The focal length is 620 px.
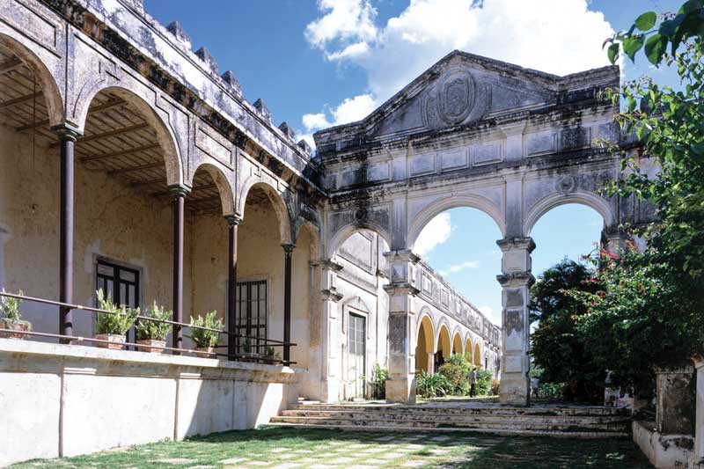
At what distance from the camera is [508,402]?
12.7m

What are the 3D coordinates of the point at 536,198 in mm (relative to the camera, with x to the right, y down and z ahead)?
(3984, -780, 13422)

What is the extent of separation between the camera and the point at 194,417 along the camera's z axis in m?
10.1

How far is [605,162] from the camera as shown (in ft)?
42.2

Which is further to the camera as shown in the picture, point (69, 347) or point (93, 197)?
point (93, 197)

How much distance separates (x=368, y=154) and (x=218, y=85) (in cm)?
458

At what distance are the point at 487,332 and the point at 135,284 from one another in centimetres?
2993

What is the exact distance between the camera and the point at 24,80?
9.65 m

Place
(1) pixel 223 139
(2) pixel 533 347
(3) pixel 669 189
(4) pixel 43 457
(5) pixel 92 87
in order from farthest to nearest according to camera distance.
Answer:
(2) pixel 533 347 > (1) pixel 223 139 > (5) pixel 92 87 > (4) pixel 43 457 > (3) pixel 669 189

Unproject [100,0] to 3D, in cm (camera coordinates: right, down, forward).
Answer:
(-353, -329, 873)

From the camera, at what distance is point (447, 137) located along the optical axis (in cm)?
1435

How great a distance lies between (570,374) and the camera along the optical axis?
13.6 metres

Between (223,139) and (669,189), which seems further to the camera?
(223,139)

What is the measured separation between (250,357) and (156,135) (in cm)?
437

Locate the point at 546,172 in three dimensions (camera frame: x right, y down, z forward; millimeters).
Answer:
(4181, -1327, 13383)

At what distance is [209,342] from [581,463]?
6.36m

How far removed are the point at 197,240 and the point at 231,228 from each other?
457 cm

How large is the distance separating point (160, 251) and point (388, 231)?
558cm

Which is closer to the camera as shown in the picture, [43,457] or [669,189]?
[669,189]

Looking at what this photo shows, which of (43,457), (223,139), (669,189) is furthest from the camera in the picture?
(223,139)

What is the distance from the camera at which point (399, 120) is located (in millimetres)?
15250

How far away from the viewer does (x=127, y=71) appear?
9352 millimetres

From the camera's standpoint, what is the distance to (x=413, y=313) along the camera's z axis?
14555 mm
